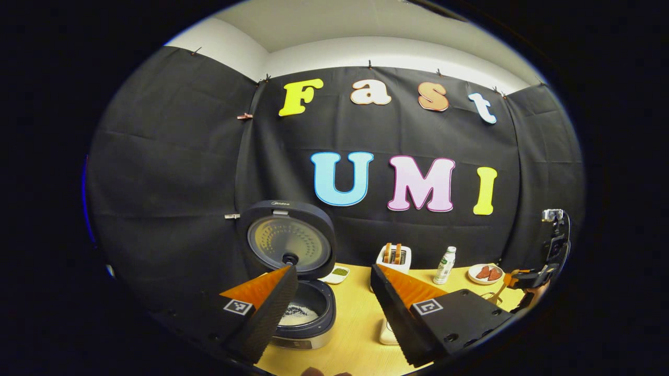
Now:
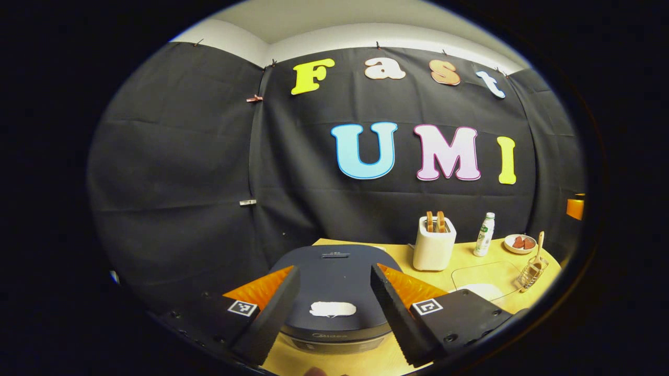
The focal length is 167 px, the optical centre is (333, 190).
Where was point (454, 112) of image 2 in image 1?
[435, 141]
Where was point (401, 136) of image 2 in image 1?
[376, 167]
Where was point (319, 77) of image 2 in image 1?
[306, 99]
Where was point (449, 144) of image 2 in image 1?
[424, 176]
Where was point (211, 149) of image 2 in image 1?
[201, 166]
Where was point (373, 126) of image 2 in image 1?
[350, 155]
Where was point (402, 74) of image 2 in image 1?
[388, 99]
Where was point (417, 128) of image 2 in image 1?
[393, 159]
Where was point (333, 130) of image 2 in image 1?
[313, 157]
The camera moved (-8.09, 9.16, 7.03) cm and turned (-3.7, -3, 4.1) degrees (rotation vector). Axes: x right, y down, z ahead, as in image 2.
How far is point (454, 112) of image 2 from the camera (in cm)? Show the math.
In image 1: (435, 141)
Lens distortion: too large to triangulate
Depth by eye ≈ 61.4 cm
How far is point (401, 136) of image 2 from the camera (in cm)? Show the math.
In image 1: (376, 167)
Lens distortion: too large to triangulate
Depth by eye ≈ 73.1 cm
